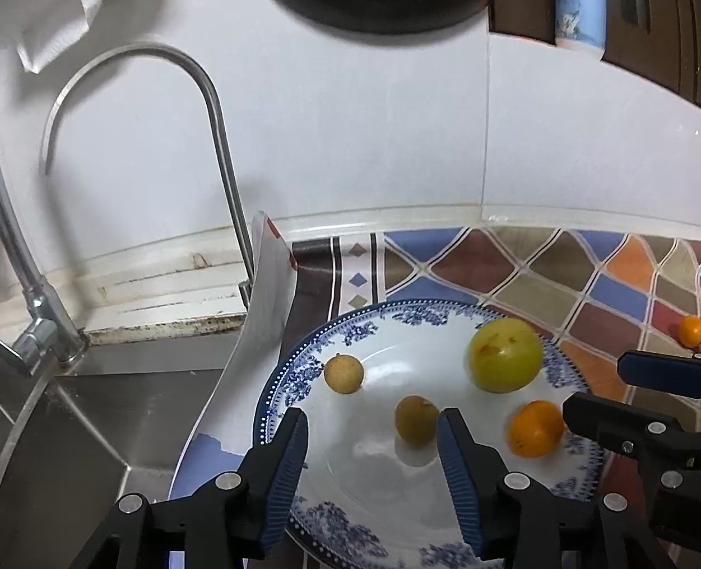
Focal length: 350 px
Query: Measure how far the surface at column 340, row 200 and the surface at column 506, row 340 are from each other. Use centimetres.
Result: 21.7 centimetres
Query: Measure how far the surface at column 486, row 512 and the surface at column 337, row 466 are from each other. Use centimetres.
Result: 12.5 centimetres
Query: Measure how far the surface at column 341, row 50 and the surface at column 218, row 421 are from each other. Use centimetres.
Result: 31.0 centimetres
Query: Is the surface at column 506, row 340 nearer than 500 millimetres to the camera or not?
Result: Yes
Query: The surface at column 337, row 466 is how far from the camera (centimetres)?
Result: 17.2 centimetres
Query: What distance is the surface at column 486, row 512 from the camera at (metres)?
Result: 0.064 metres
